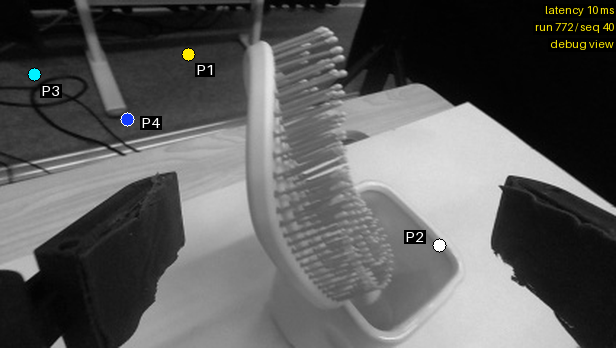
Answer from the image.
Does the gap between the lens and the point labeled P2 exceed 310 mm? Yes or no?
no
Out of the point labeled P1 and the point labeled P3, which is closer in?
the point labeled P3
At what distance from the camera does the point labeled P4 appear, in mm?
1208 mm
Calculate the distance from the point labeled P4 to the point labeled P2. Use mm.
1307 mm
